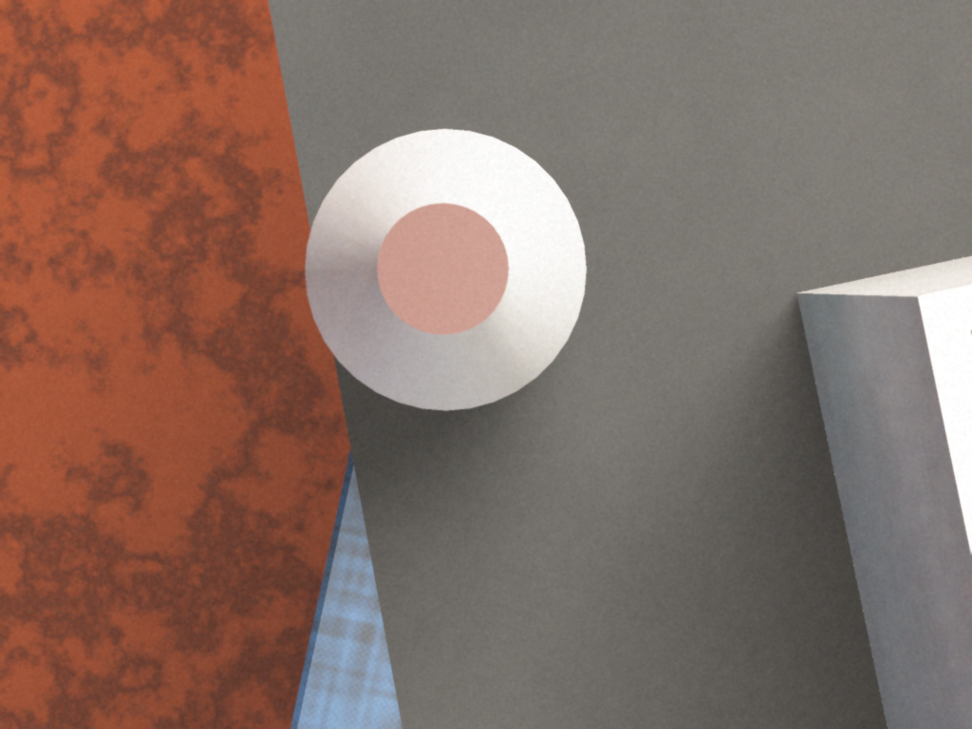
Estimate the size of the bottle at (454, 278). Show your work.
Real span ≈ 6.9 cm
Endpoints: (346, 170), (544, 368)
Span in pixels = √((544 - 346)² + (368 - 170)²) = 280 px
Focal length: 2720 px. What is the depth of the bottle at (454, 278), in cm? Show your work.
Depth = focal length · real span / span in pixels = 2720 · 6.9 / 280 = 67.0 cm
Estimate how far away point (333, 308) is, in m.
0.665
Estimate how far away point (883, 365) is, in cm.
66.1
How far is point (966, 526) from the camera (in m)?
0.588
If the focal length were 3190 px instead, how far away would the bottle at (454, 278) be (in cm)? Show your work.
Depth = focal length · real span / span in pixels = 3190 · 6.9 / 280 = 78.6 cm
